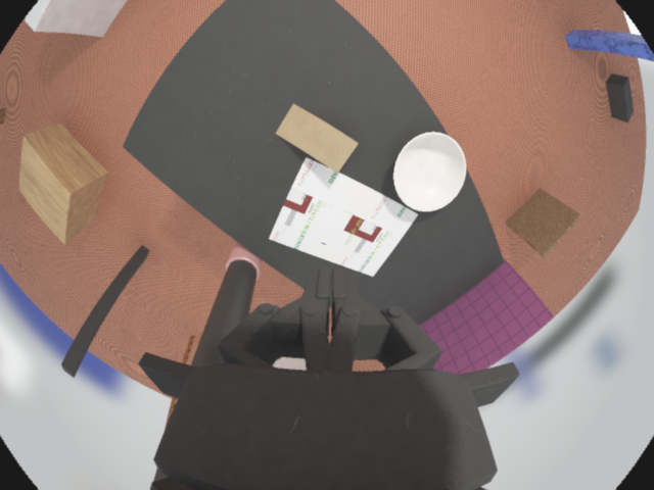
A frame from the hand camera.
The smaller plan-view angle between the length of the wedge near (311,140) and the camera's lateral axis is 33°.
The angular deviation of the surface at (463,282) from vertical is 90°.
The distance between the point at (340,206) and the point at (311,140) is 16 cm.
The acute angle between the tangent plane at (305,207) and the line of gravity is 90°.
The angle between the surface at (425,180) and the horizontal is 2°.
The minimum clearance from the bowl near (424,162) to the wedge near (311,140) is 8 cm.
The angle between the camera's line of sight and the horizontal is 57°.
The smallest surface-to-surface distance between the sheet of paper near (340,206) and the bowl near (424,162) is 4 cm.
